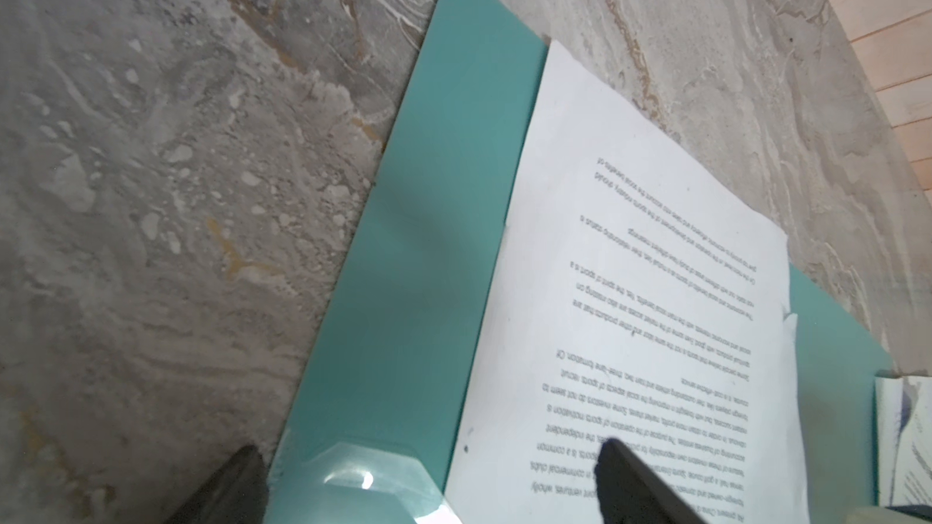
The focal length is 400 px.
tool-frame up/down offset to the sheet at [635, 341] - 28 millimetres down
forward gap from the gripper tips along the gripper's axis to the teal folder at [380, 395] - 23 millimetres
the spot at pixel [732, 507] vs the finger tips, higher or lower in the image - lower
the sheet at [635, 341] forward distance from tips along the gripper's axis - 74 millimetres
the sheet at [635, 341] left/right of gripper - right
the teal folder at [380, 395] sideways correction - 13 millimetres to the left
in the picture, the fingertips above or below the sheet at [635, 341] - below
